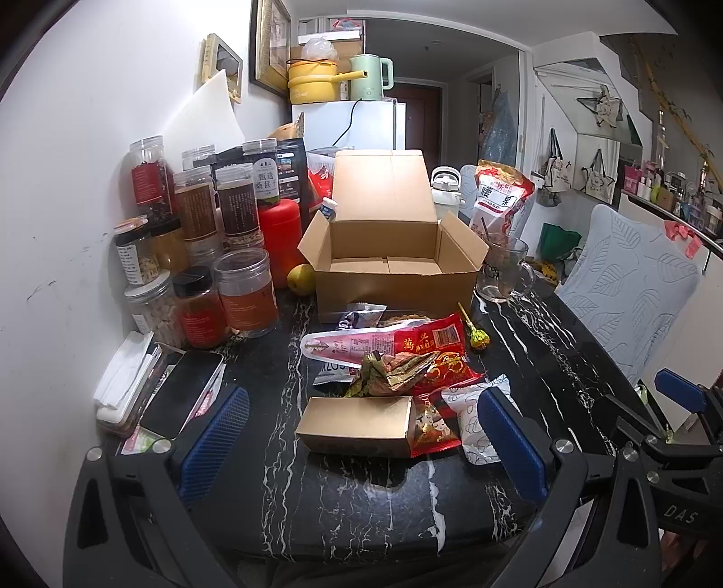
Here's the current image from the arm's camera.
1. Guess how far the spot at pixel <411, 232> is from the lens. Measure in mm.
580 millimetres
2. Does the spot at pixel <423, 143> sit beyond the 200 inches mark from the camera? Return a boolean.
false
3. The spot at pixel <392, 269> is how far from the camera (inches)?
21.8 inches
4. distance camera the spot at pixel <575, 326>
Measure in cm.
40.0 centimetres
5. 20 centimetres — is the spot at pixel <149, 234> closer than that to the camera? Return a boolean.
false
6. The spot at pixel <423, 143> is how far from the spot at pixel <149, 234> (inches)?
161.4 inches
